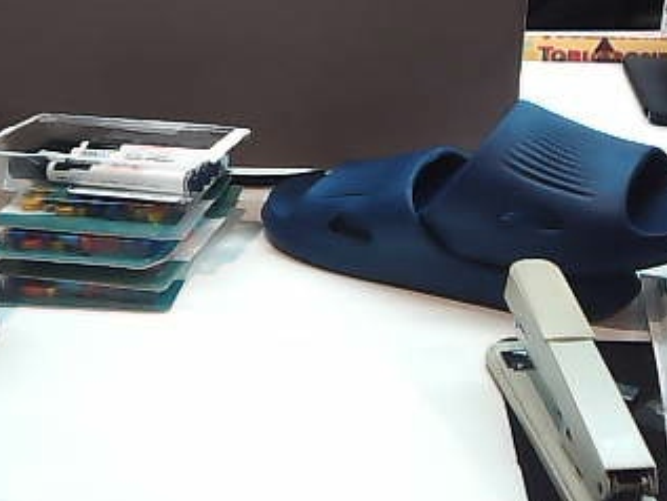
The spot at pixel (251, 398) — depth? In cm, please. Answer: Roughly 51.8 centimetres.
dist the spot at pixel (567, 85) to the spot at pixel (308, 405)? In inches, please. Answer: Around 29.6 inches.
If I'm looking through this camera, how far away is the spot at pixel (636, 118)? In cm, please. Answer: It's 101.9 centimetres away.
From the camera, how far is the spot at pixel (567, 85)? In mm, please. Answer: Approximately 1145 millimetres.
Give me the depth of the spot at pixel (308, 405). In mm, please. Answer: Somewhere near 512 millimetres.
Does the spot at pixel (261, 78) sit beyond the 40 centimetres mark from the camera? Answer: Yes.
